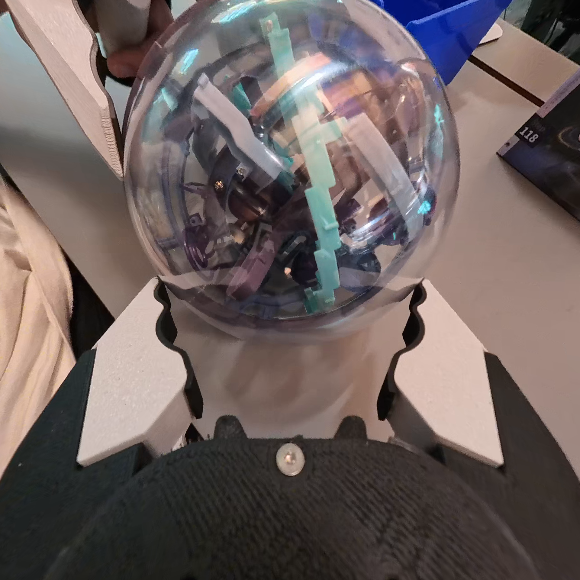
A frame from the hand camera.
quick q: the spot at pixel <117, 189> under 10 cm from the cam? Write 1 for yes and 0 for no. 0
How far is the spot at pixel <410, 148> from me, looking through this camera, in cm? It's roughly 8.5 cm from the lens.
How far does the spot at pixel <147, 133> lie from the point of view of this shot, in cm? Depth: 9.0 cm.
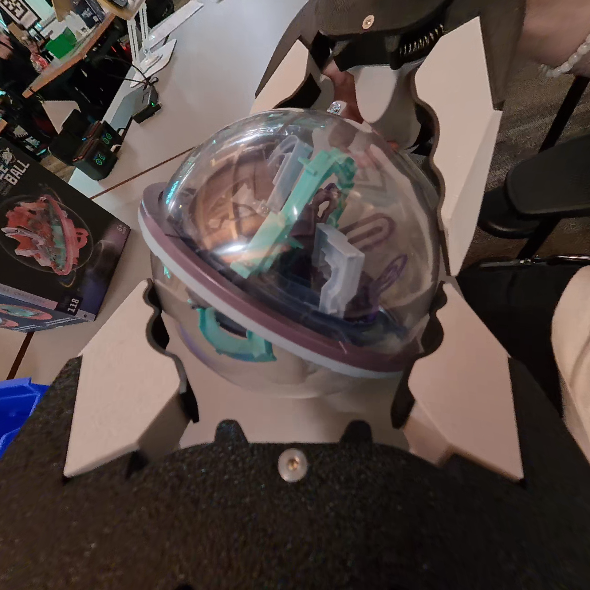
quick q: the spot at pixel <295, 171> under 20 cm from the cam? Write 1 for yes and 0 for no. 1
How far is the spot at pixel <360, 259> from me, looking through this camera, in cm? It's roughly 8.7 cm from the lens.
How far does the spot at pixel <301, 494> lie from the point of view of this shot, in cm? Depth: 4.6 cm.
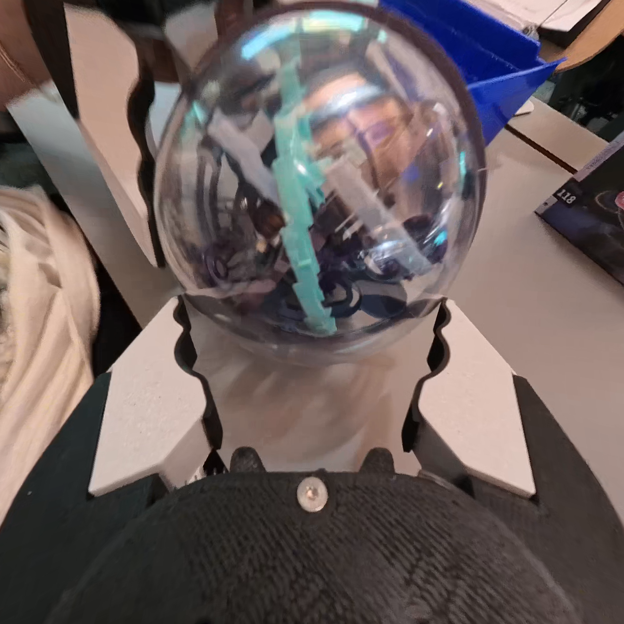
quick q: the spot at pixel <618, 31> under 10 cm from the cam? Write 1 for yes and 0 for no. 0
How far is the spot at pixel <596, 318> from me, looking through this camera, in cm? It's roughly 26.5 cm from the lens.
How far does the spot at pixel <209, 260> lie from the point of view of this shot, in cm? Depth: 10.2 cm.
